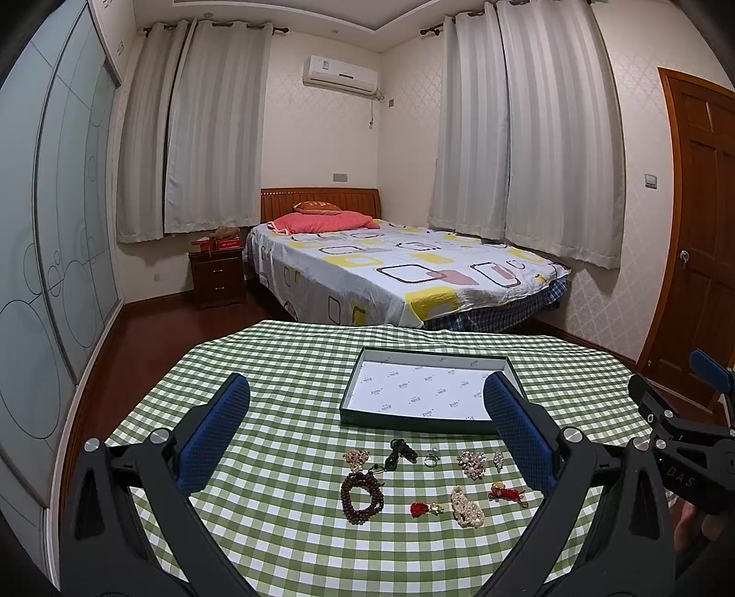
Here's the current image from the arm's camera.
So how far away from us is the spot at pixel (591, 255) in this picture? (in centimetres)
133.0 cm
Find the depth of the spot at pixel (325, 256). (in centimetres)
131.1 cm
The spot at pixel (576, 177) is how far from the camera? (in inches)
50.6 in
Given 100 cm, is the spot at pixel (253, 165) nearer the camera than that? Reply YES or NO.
NO
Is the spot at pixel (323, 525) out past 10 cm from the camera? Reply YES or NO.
YES
